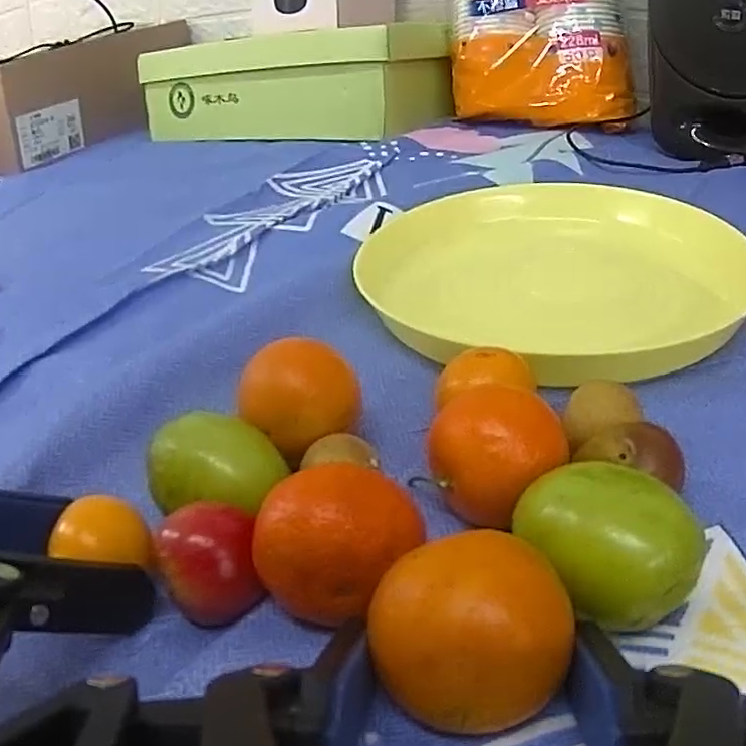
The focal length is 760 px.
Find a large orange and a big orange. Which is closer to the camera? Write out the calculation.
Large orange: pixel (333, 525), depth ≈ 16.2 cm
Big orange: pixel (495, 440), depth ≈ 19.2 cm
Depths: 16.2 < 19.2
Closer: large orange
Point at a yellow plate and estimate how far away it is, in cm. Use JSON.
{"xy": [595, 281], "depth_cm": 33.8}
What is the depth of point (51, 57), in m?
0.625
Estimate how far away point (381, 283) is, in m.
0.330
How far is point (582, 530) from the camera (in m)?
0.160
